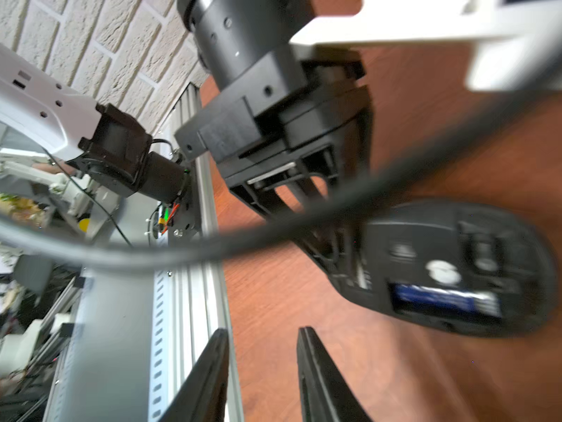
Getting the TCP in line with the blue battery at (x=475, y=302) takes 8.5 centimetres to the right and 1.2 centimetres up.
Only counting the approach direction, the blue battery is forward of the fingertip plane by 0.9 centimetres.
